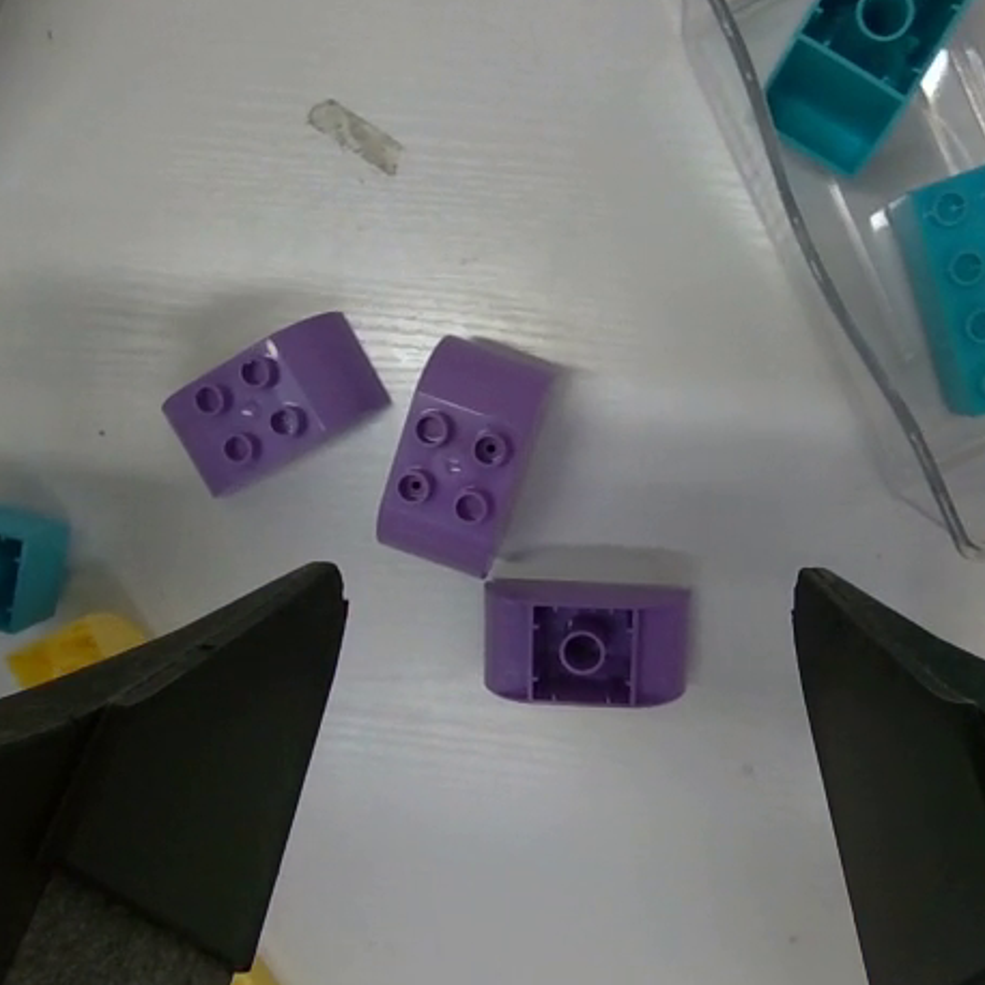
> Measuring horizontal pixel position from the image's left edge, is the purple brick located at 304,386 farther from that edge than the yellow lego located at 97,635?
Yes.
> Trading the positions of the yellow lego located at 97,635 and the purple brick located at 304,386, which of them, the purple brick located at 304,386 or the yellow lego located at 97,635, moves to the right?
The yellow lego.
